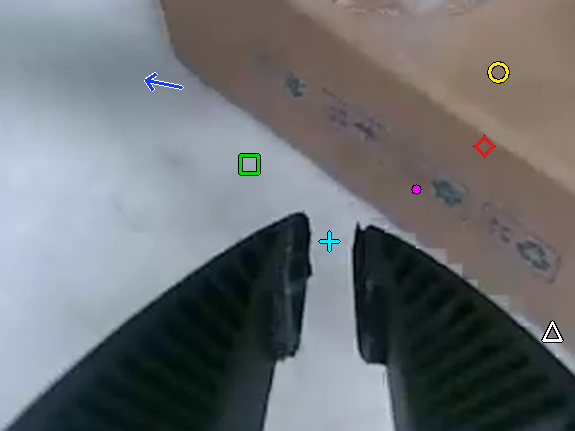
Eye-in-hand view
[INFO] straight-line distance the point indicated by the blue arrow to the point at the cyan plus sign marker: 7.6 cm
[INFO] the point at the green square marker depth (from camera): 23.2 cm
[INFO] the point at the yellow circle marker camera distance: 23.6 cm
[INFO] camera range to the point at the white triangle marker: 19.3 cm
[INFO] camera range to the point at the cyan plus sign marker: 21.7 cm
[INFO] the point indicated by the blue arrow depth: 25.1 cm
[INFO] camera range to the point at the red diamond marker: 16.1 cm
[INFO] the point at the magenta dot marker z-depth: 19.3 cm
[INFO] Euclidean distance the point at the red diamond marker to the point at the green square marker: 8.4 cm
